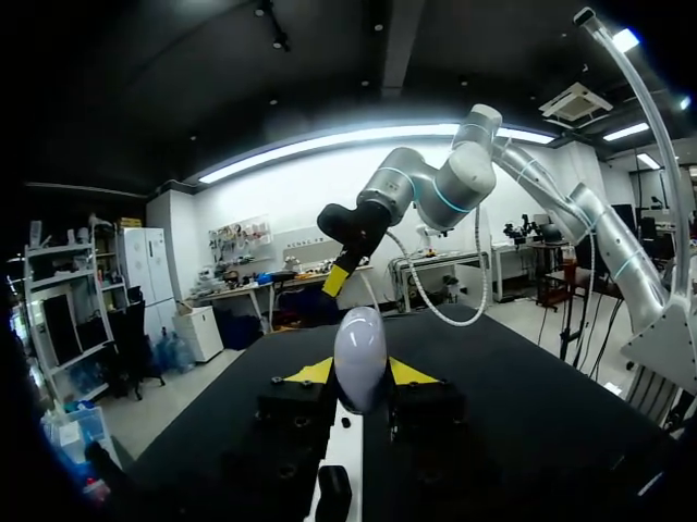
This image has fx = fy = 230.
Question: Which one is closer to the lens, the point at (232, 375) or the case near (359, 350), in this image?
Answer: case near (359, 350)

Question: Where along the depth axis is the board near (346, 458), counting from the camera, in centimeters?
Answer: 19.9

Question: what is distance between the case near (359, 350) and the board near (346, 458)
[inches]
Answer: 8.1

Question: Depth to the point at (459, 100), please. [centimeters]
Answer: 246.4

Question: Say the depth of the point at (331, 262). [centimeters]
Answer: 293.5

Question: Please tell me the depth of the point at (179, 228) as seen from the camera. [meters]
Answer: 2.724

